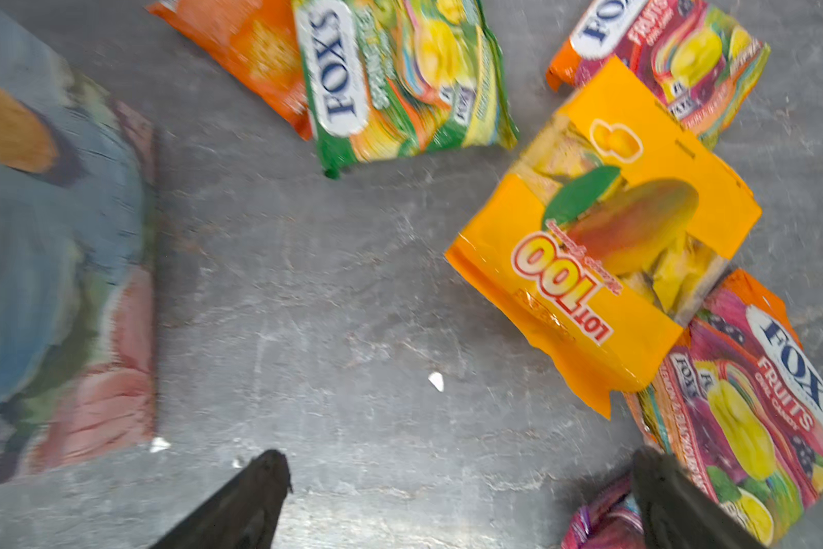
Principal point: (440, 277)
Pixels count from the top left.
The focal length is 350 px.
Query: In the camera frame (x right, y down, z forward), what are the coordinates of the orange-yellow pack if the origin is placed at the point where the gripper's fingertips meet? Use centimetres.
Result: (9.0, -7.5, 11.5)
